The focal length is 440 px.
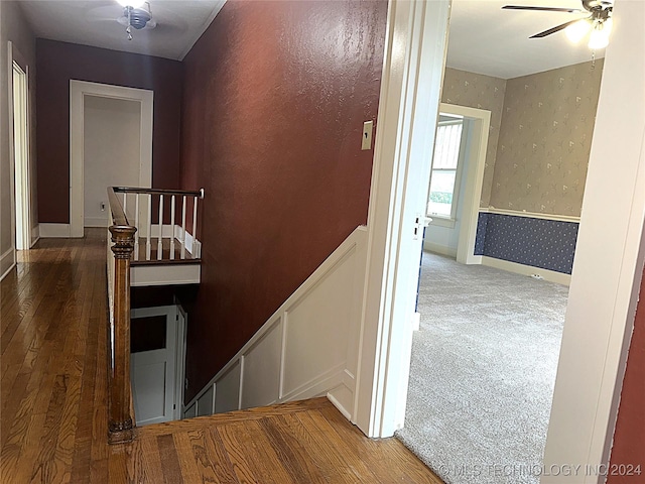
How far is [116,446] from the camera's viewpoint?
5.24 feet

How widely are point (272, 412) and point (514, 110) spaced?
5.41 meters

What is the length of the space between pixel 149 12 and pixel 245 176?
2.17 meters

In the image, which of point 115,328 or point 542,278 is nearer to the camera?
point 115,328

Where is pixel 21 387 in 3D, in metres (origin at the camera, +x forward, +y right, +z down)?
(1.97, -1.36, 0.66)

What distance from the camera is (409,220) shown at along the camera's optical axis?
1698mm

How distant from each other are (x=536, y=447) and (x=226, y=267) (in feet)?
9.18

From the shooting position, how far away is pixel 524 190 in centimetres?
571

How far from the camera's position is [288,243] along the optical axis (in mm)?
2621

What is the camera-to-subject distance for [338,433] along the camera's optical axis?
1.82 m

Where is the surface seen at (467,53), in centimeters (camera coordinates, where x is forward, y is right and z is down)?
(498, 165, -215)

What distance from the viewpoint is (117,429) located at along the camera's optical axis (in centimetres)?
164

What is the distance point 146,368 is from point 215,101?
3.65m

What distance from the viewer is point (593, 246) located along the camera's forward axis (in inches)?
37.3

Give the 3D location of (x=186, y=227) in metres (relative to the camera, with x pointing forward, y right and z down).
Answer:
(5.71, -1.78, -0.19)

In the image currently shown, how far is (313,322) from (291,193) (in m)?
0.79

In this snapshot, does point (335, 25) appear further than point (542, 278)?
No

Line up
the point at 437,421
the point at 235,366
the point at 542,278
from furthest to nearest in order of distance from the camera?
the point at 542,278 > the point at 235,366 > the point at 437,421

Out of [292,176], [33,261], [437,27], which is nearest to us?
[437,27]

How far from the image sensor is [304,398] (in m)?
2.33

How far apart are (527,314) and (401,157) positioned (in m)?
2.68

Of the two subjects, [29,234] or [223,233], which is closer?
[223,233]

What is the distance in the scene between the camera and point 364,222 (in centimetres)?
186
